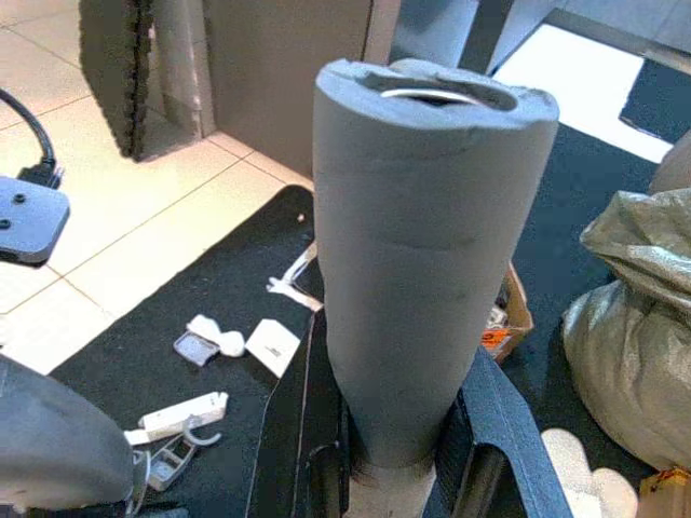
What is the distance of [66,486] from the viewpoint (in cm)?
33.5

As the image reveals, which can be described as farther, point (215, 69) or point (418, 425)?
point (215, 69)

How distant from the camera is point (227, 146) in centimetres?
129.3

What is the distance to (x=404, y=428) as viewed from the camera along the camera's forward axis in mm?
70

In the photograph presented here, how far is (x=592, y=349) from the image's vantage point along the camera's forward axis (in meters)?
0.827

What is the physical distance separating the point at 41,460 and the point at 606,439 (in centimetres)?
93.0

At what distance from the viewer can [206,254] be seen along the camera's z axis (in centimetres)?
102.9

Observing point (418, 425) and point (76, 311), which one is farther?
point (76, 311)

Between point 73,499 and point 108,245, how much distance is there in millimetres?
763

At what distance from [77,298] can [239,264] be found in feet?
1.119

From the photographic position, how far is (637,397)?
737mm

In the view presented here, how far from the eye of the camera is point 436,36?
1.053 meters

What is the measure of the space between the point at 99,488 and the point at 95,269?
714 mm

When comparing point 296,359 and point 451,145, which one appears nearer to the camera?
point 451,145

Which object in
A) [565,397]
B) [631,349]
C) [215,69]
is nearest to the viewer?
[631,349]

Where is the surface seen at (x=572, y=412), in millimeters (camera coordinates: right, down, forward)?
(462, 321, 881)

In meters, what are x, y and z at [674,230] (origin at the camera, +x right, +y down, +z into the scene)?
(0.541, -0.040, 0.714)

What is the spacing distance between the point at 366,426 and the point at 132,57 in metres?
1.186

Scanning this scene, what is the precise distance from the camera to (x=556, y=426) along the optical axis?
859 mm

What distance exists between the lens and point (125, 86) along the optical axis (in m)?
1.068

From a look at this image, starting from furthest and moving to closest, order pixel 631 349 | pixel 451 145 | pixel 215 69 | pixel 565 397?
pixel 215 69 → pixel 565 397 → pixel 631 349 → pixel 451 145

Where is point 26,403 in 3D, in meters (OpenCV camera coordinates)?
(-0.212, 0.099, 0.290)

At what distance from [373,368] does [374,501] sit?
0.133 ft
